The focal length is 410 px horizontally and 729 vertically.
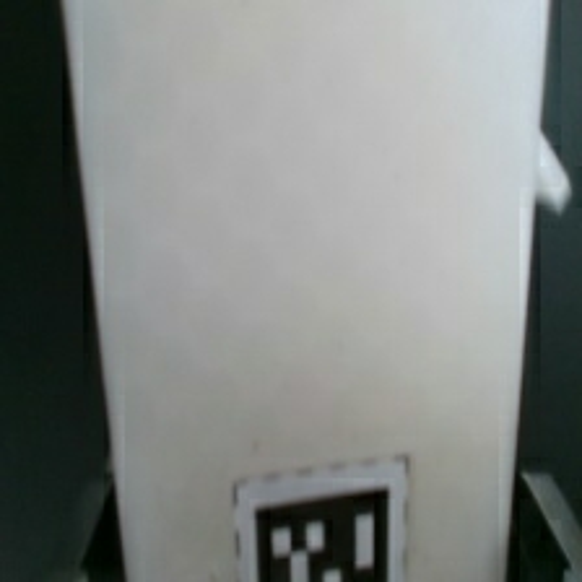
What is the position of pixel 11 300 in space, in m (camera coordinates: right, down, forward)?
(-0.145, 0.004, 0.211)

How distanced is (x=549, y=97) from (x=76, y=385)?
0.276 m

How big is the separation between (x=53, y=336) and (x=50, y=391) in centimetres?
1.8

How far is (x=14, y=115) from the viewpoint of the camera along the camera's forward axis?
19.6 cm

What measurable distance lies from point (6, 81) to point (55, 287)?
0.194 ft

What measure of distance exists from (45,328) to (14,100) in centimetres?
6.6

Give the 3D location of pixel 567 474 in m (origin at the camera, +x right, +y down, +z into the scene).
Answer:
(0.184, 0.071, 0.277)

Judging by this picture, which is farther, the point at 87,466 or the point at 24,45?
the point at 87,466

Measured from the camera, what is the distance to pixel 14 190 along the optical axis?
202mm

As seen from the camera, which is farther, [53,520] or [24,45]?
[53,520]

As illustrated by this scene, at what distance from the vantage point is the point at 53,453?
227 millimetres

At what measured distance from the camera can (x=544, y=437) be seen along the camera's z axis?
0.270 meters

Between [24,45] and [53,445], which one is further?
[53,445]

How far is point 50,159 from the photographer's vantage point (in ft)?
0.663

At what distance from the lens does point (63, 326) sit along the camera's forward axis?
0.217 meters

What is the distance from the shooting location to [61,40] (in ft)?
0.637

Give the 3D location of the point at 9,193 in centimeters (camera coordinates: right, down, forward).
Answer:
(-14.1, -2.6, 20.2)

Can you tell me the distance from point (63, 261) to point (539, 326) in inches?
10.81

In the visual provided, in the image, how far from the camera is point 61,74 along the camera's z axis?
0.196 metres

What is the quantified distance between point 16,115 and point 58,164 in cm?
2.2

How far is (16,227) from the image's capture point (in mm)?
205
